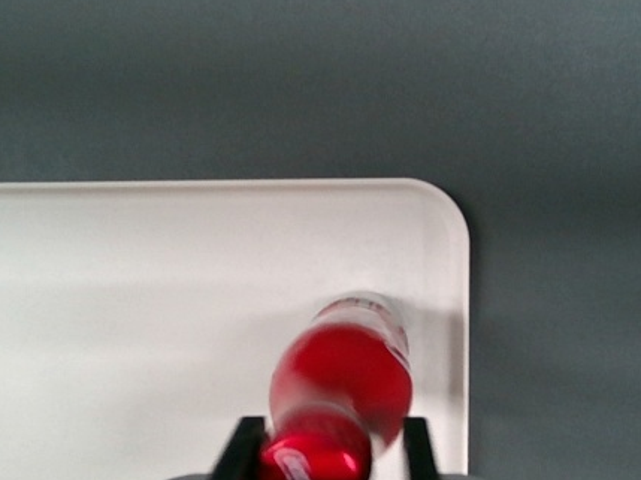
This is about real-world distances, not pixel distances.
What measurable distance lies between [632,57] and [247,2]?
0.210 metres

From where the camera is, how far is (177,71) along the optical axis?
327mm

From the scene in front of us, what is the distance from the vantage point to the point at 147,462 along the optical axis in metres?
0.334

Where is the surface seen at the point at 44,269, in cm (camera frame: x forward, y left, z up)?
(33.9, 15.7, -1.7)

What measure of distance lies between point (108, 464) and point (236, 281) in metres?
0.131

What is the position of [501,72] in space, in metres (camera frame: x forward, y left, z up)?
(0.304, -0.097, 0.090)

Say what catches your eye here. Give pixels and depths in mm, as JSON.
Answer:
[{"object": "bottle", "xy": [341, 379], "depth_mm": 181}, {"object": "cream-white tray", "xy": [102, 308], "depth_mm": 335}]

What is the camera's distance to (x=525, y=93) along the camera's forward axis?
30.2cm

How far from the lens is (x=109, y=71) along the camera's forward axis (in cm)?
33.2

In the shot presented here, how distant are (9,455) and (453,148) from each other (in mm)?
310

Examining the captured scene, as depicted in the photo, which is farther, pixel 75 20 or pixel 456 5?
pixel 75 20

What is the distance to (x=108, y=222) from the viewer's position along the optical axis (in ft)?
1.093

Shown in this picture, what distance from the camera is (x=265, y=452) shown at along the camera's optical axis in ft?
0.443

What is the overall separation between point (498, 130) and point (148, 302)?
216 millimetres

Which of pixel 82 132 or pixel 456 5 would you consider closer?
pixel 456 5

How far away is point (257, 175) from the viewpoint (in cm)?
32.2

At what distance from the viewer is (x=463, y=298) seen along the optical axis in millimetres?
307
